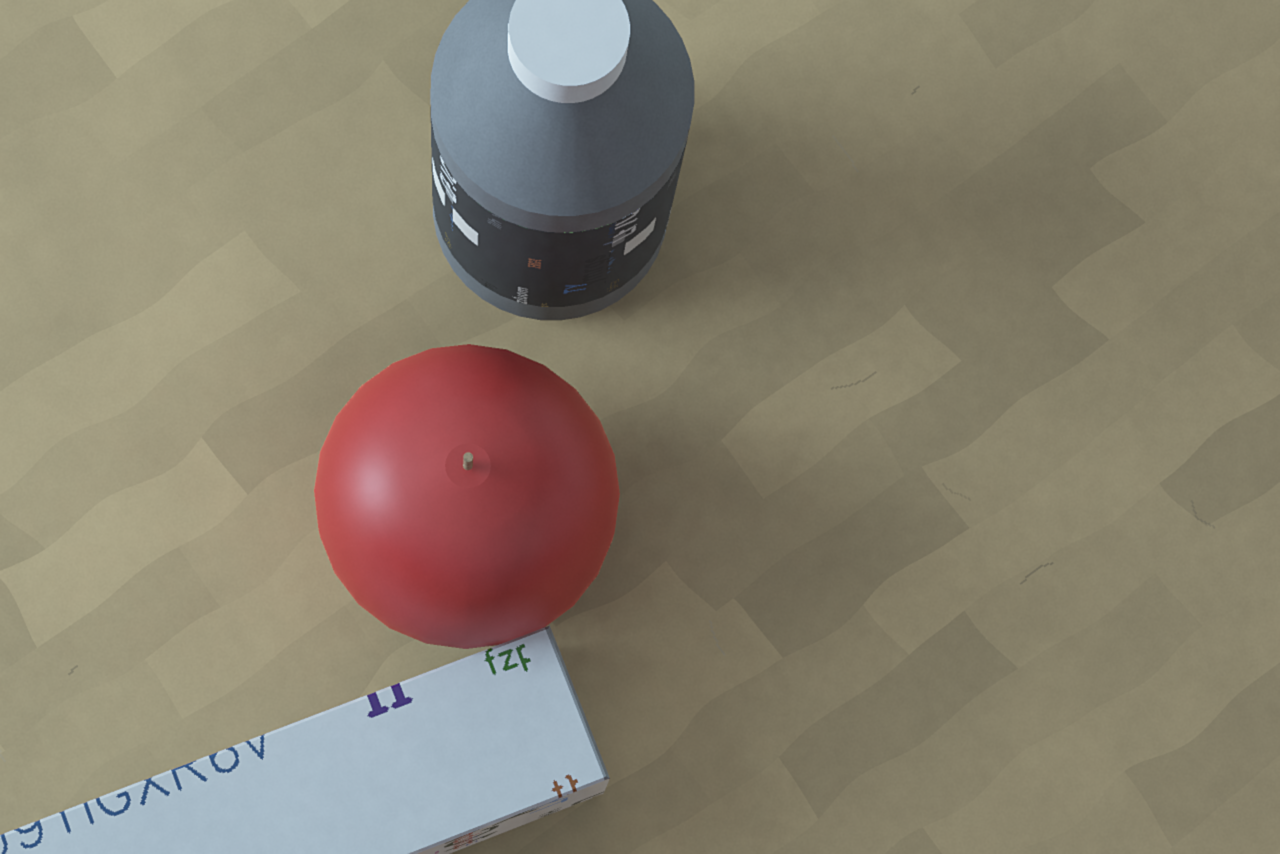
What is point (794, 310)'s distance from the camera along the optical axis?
905mm

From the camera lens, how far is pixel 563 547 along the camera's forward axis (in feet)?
2.69

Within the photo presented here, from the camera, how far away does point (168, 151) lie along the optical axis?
904mm

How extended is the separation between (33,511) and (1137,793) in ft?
1.06

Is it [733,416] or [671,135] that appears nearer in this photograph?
[671,135]

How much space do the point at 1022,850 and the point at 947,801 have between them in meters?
0.03

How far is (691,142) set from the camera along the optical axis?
0.92 meters

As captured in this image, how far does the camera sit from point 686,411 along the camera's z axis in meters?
0.90

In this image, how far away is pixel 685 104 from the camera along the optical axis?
0.81 m

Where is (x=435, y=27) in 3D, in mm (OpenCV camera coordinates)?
(-61, -119, 918)

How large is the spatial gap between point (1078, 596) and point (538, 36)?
0.806ft

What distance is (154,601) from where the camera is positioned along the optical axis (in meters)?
0.87

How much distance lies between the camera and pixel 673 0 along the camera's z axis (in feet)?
3.03

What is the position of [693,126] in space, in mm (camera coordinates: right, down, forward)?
(16, -89, 916)

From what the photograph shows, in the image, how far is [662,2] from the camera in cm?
92.4

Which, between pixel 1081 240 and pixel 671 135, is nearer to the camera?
pixel 671 135

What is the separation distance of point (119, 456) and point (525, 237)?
0.478ft

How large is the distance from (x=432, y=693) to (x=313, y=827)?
48 mm

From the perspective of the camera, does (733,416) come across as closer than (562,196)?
No

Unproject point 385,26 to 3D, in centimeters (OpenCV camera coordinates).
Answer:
(-7.6, -11.9, 91.7)
